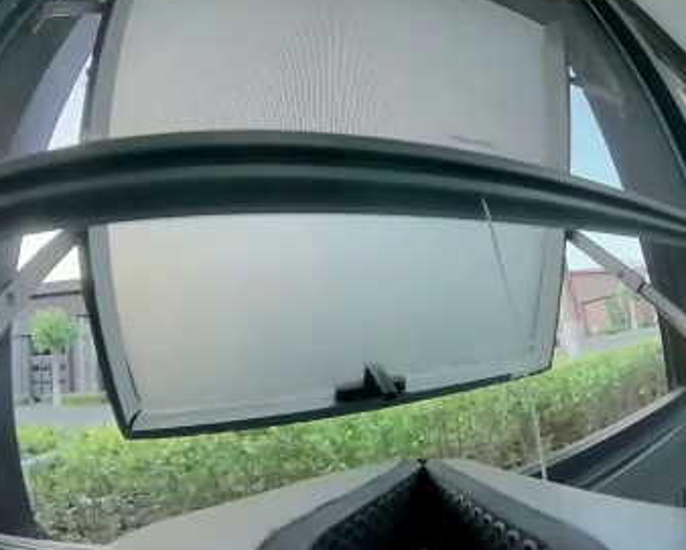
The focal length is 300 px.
Which object, the surface at (240, 291) or the surface at (518, 254), has more distance to the camera?
The surface at (518, 254).

does the surface at (461, 45) exceed 8 inches in distance from the camera
Yes or no?
Yes.

The surface at (569, 43) is how far from the camera?
17.3 inches.

